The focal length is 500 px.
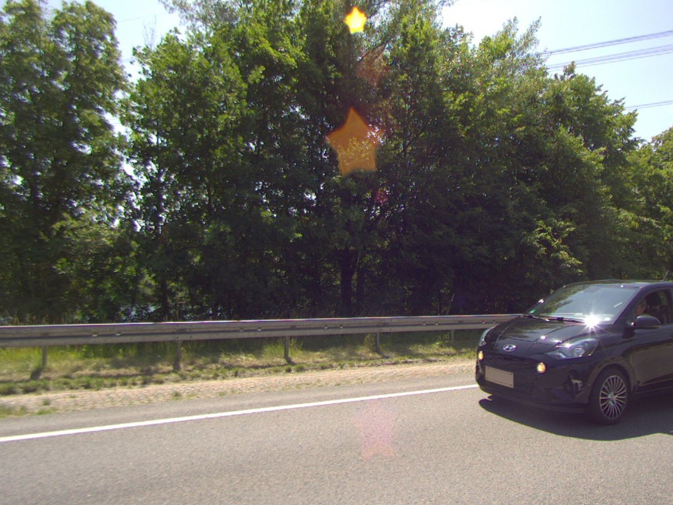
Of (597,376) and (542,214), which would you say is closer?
(597,376)

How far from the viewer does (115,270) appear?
37.7ft

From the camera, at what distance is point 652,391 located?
17.3 ft

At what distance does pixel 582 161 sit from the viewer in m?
18.4

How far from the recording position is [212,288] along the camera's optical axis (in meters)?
12.6

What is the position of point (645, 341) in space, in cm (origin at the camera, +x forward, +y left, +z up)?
(548, -357, -98)

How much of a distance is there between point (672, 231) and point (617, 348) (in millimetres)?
22587

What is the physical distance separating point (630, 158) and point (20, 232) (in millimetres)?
22147

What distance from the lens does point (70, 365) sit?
8.42m

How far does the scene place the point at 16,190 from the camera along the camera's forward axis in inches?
575

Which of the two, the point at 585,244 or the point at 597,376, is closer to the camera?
the point at 597,376

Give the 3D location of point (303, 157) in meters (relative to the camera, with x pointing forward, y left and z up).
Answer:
(15.98, 1.00, 2.82)

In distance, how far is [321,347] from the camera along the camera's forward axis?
1056cm

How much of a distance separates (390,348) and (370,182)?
349 inches

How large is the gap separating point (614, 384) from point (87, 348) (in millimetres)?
9232

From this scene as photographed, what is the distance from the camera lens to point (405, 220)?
61.9 feet

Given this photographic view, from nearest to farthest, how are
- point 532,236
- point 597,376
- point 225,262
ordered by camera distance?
point 597,376 → point 225,262 → point 532,236

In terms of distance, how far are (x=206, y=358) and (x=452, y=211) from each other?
9.04 meters

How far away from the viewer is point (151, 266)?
11476 mm

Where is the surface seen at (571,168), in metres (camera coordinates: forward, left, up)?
(18.65, -8.97, 3.08)

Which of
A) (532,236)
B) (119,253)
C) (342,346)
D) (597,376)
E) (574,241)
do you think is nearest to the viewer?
(597,376)

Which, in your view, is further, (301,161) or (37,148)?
(301,161)

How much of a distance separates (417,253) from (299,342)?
19.8ft
